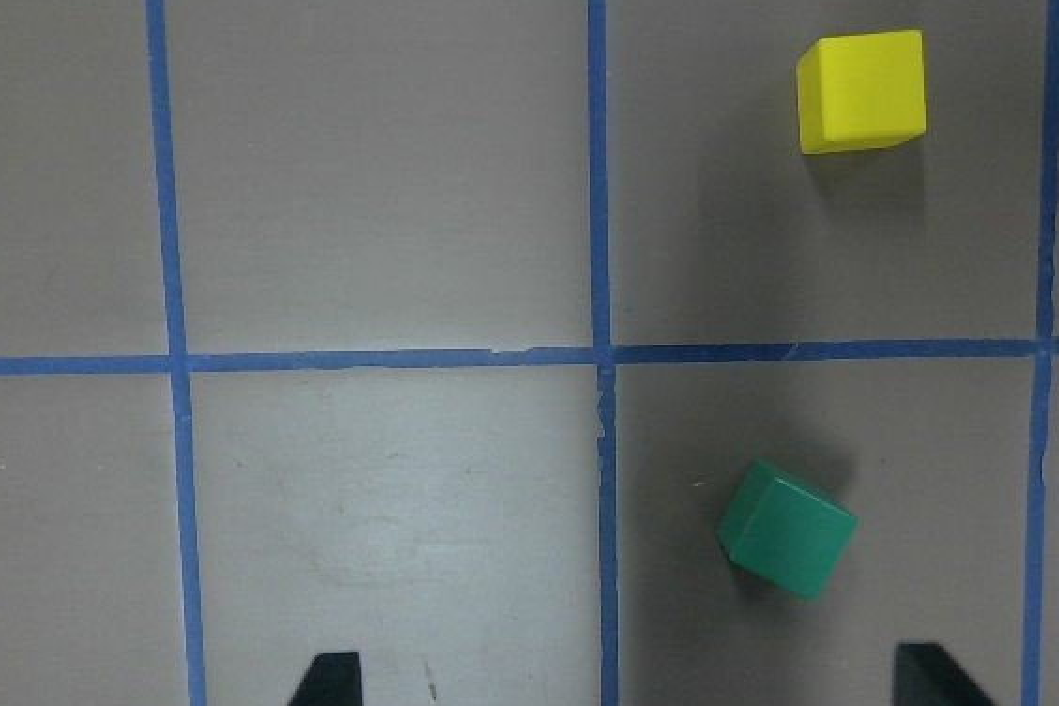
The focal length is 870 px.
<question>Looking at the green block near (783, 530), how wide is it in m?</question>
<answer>0.059 m.</answer>
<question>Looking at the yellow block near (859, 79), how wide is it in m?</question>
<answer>0.059 m.</answer>
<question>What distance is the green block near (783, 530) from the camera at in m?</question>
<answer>0.434 m.</answer>
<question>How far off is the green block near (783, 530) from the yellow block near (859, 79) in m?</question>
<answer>0.222 m.</answer>
